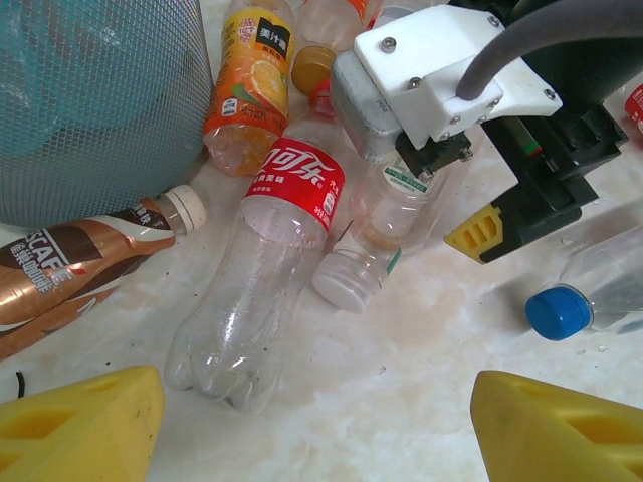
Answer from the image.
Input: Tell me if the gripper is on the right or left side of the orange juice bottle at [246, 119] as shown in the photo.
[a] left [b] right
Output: b
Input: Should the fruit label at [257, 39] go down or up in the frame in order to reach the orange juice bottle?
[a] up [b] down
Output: b
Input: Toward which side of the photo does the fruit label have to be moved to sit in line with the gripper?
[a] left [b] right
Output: b
